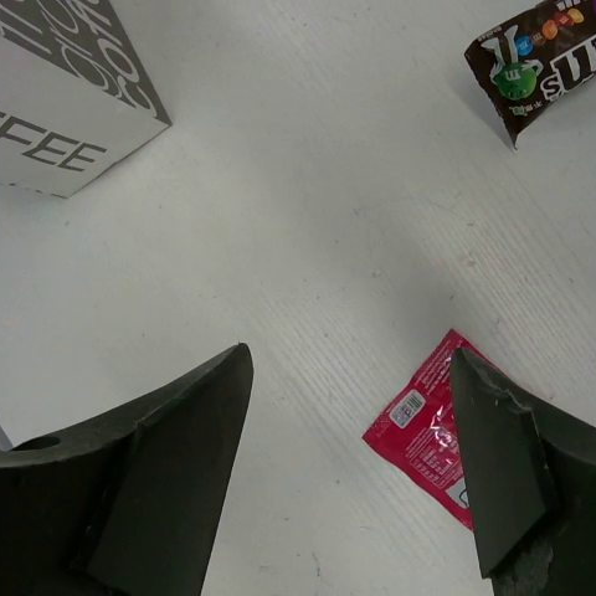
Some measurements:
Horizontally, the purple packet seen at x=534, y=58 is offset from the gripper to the right.
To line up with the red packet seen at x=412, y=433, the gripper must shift right.
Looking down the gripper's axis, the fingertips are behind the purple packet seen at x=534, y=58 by 17.1 cm.
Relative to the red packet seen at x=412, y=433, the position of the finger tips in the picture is higher.
